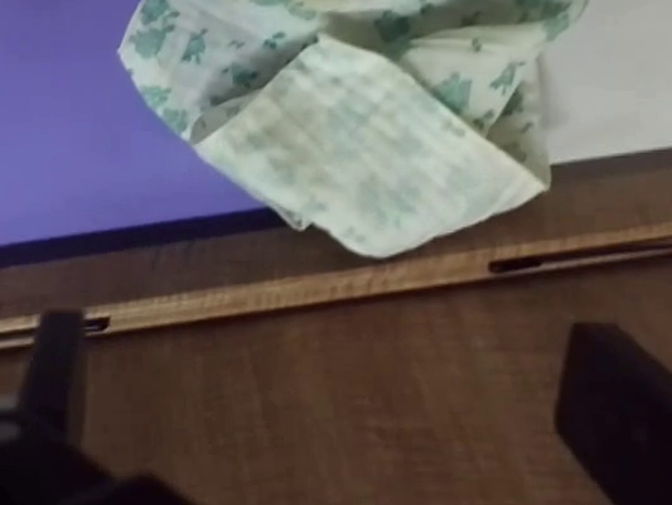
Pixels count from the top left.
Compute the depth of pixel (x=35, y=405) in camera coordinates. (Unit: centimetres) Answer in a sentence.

It's 12.1cm away.

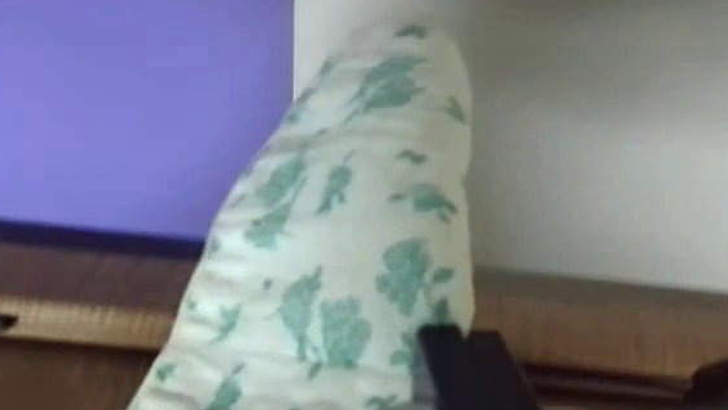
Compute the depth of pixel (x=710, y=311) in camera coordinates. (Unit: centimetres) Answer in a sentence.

It's 36.7cm away.

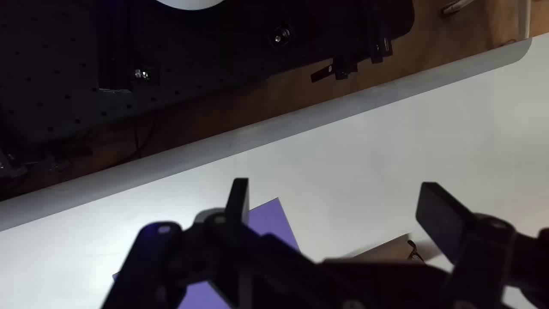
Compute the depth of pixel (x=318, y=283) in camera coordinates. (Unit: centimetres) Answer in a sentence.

It's 7.6cm away.

